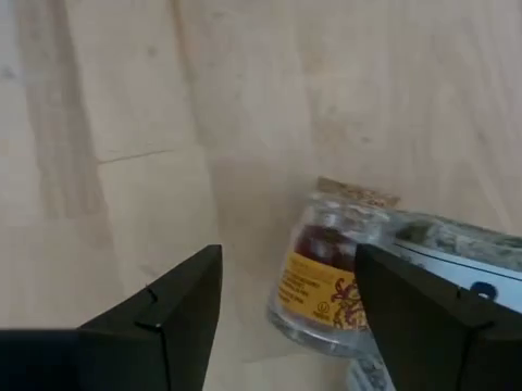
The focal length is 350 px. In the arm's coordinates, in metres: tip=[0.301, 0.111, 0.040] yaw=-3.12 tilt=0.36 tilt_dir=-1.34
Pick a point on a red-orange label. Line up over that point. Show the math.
Red-orange label: pixel (334, 276)
Spot straight below the gripper: (287, 250)
Error right in the picture: about 0.016 m
Error up in the picture: about -0.007 m
Picture right, in the arm's axes = (cos(yaw), sin(yaw)) = (cos(-3.12), sin(-3.12)) = (-1.000, -0.022)
Picture up, in the arm's axes = (-sin(yaw), cos(yaw)) = (0.022, -1.000)
Move = error right * picture right + error up * picture up = 0.016 * (-1.000, -0.022) + (-0.007) * (0.022, -1.000) = (-0.016, 0.007) m
Goal = tip + move = (0.301, 0.111) + (-0.016, 0.007) = (0.285, 0.118) m
Length of the move = sqrt((-0.016)^2 + 0.007^2) = 0.017 m
Lined up before the move (within 0.02 m)? 0.017 < 0.02, so yes
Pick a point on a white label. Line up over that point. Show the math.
White label: pixel (470, 266)
Spot straight below the gripper: (287, 250)
Error right in the picture: about 0.057 m
Error up in the picture: about -0.002 m
Picture right, in the arm's axes = (cos(yaw), sin(yaw)) = (cos(-3.12), sin(-3.12)) = (-1.000, -0.022)
Picture up, in the arm's axes = (-sin(yaw), cos(yaw)) = (0.022, -1.000)
Move = error right * picture right + error up * picture up = 0.057 * (-1.000, -0.022) + (-0.002) * (0.022, -1.000) = (-0.057, 0.001) m
Goal = tip + move = (0.301, 0.111) + (-0.057, 0.001) = (0.244, 0.112) m
Length of the move = sqrt((-0.057)^2 + 0.001^2) = 0.057 m
Lined up before the move (within 0.02 m)? 0.057 >= 0.02, so no
